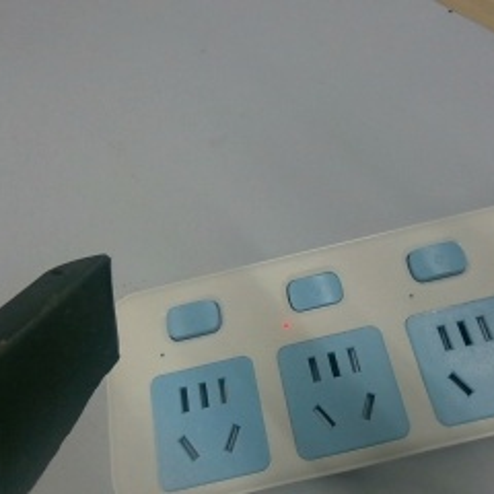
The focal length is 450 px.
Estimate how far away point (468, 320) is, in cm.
13.9
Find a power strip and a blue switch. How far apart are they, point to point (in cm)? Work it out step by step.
Power strip: at (318, 363), depth ≈ 14.0 cm
Blue switch: at (315, 293), depth ≈ 14.9 cm
Difference across the image ≈ 2.1 cm
Depth difference = 14.9 - 14.0 = 0.9 cm
Total distance = √(difference across the image² + depth difference²) = √(2.1² + 0.9²) = 2.3 cm
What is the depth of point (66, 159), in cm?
22.6
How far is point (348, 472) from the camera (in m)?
0.152
